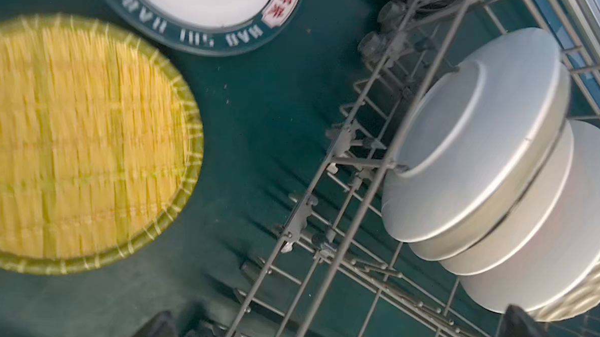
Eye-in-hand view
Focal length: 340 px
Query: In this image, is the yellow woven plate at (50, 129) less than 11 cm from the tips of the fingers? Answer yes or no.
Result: No
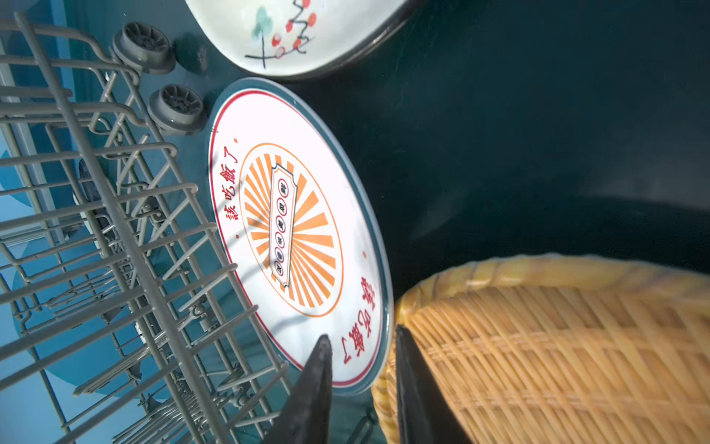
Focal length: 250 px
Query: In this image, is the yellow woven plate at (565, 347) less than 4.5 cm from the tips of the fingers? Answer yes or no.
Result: No
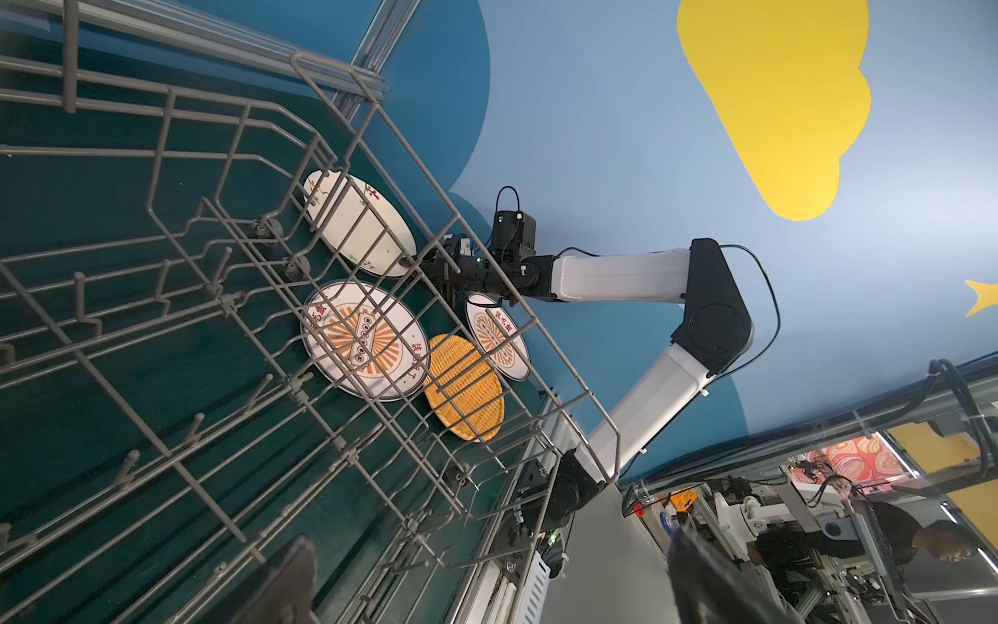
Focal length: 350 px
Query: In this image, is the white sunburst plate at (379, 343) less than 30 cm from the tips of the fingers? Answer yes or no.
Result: No
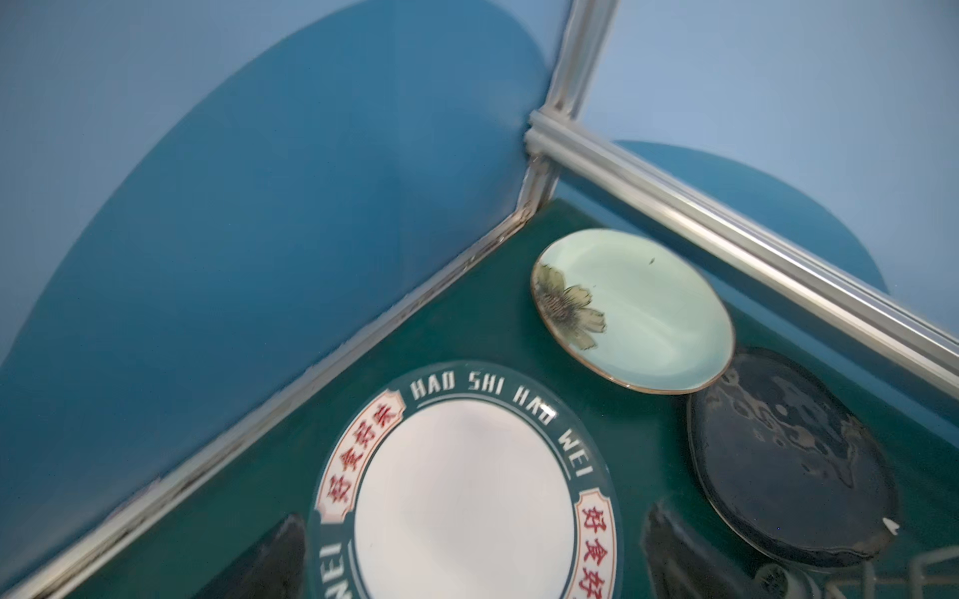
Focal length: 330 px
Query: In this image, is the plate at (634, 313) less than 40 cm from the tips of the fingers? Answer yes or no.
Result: Yes
